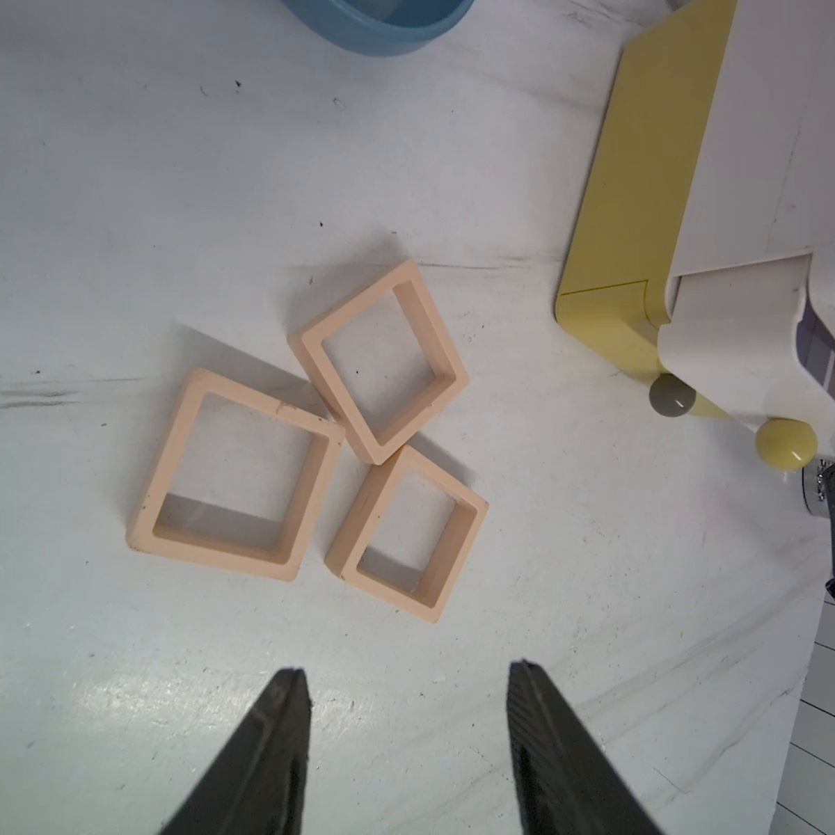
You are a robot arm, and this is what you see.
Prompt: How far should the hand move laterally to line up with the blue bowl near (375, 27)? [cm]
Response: 0.7 centimeters left

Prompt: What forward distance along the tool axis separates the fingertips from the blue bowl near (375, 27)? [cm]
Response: Around 15.7 centimeters

